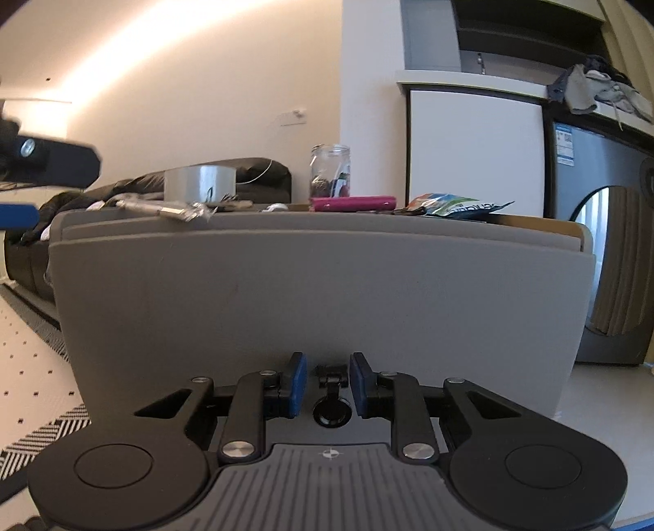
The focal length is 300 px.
| nearest to cam (the point at (174, 104)|the point at (502, 281)) | the point at (502, 281) |
| the point at (317, 103) to the point at (174, 104) dist | 126.5 cm |
| spatial distance the point at (463, 253) to the point at (114, 114) | 346.5 cm |
| the point at (447, 402)/the point at (317, 103) closer to camera | the point at (447, 402) |
| distance camera to the point at (114, 114) | 213.1 cm |
| the point at (463, 253) depth (from camera) | 16.4 cm |
| the point at (248, 196) depth estimate | 119.4 cm |
